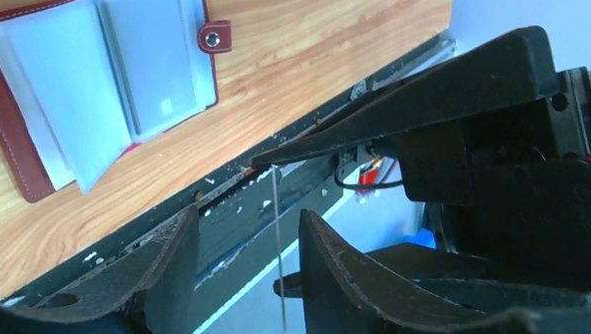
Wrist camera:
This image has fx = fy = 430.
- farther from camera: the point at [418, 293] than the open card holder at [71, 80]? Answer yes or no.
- No.
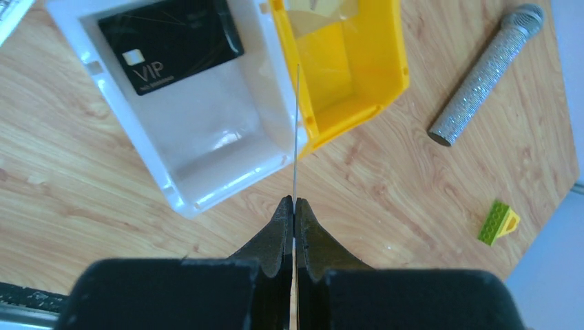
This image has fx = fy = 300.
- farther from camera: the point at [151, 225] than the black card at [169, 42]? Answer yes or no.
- Yes.
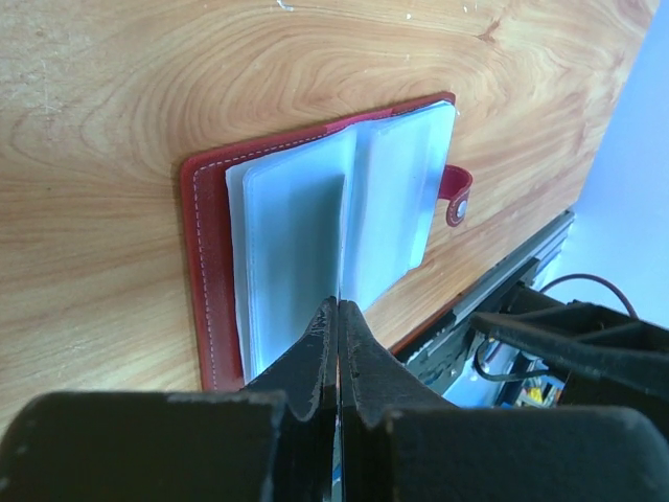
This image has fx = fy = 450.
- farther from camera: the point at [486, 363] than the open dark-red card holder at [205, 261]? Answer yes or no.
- Yes.
